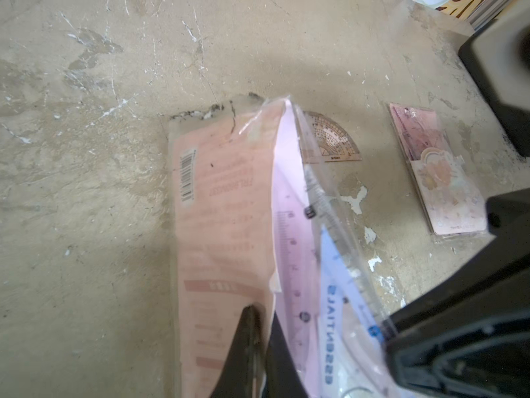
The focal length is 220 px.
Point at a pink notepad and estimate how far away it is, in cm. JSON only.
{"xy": [453, 202], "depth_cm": 24.9}
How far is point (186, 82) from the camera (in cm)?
19.5
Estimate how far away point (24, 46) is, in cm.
15.6
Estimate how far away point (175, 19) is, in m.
0.22
